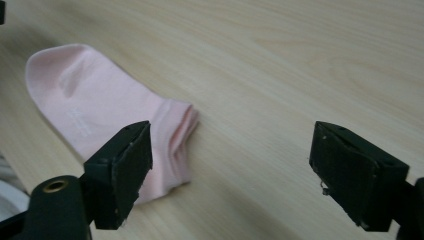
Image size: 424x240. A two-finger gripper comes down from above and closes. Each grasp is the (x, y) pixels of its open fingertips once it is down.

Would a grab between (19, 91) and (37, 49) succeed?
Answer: No

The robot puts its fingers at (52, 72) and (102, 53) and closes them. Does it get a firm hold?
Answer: No

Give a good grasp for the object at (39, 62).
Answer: [[79, 81], [89, 40]]

